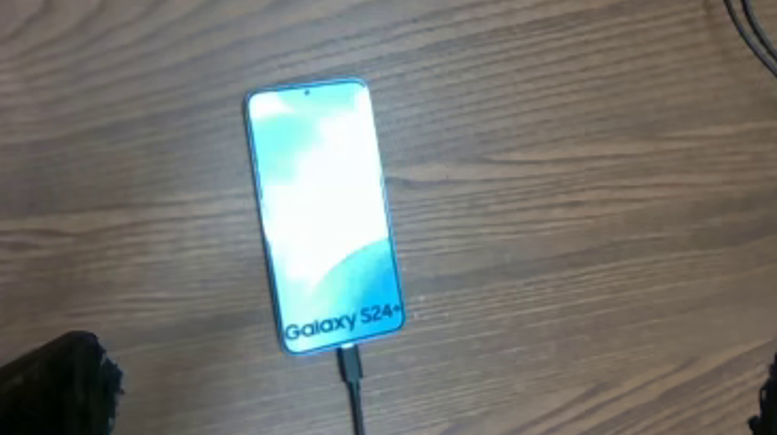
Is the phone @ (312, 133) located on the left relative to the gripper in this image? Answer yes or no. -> yes
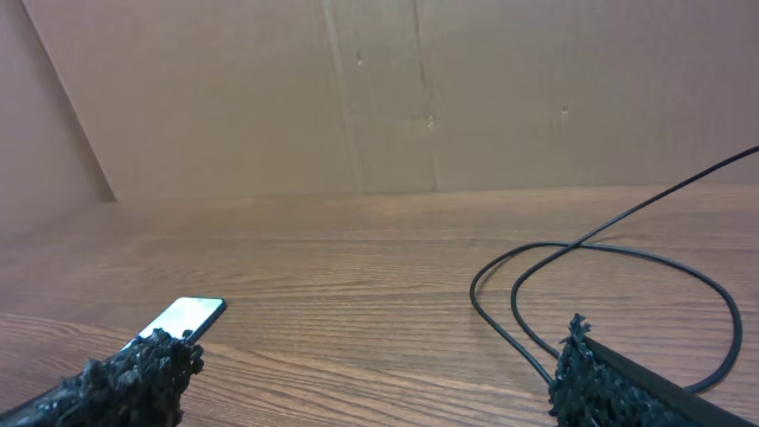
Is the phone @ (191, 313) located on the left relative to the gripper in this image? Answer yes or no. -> yes
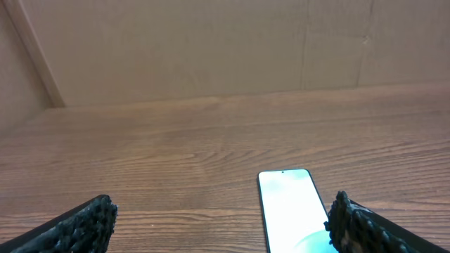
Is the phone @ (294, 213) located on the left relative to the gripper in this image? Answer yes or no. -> no
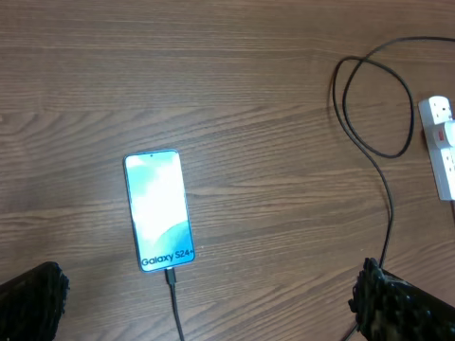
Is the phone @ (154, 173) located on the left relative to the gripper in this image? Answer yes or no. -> yes
